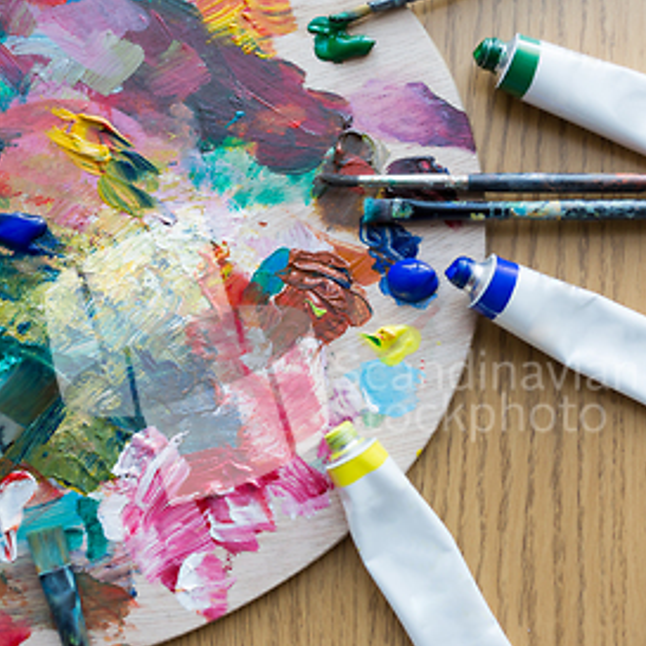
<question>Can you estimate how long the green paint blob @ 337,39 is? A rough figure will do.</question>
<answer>2 cm</answer>
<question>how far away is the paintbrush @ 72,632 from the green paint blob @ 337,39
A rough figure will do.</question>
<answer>22 cm</answer>
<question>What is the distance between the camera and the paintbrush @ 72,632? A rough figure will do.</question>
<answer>27 cm</answer>
